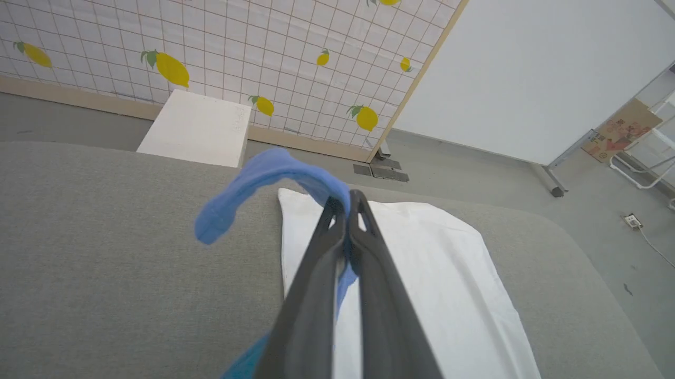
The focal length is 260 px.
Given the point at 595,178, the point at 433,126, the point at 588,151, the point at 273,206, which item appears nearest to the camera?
the point at 273,206

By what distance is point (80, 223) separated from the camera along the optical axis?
10.32 inches

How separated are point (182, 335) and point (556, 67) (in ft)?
4.62

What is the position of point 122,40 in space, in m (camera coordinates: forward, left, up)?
(0.640, 0.545, 0.356)

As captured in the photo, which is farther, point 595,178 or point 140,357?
point 595,178

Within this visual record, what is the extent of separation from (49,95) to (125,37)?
1.144 ft

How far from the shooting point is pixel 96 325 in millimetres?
212

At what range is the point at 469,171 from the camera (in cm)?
128.4

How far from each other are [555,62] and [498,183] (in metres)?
0.58

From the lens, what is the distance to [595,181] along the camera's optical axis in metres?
1.75

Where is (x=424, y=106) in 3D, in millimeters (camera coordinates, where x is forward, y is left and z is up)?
(1102, -381, 312)

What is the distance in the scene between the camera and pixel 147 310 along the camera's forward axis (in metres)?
0.23

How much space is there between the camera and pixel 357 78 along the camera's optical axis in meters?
0.78

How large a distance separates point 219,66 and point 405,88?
1.820 ft

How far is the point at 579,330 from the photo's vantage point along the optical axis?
38.7 cm

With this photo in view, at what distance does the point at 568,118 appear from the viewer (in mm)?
1207

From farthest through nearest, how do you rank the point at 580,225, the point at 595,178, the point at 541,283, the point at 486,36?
the point at 595,178 → the point at 580,225 → the point at 486,36 → the point at 541,283

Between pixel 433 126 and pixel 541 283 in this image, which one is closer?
pixel 541 283

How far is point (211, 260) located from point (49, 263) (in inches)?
5.65

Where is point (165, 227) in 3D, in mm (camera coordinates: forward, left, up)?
(289, 191, -55)

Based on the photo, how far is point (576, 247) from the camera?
56.6cm

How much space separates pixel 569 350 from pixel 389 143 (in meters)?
0.95

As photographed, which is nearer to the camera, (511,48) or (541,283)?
(541,283)
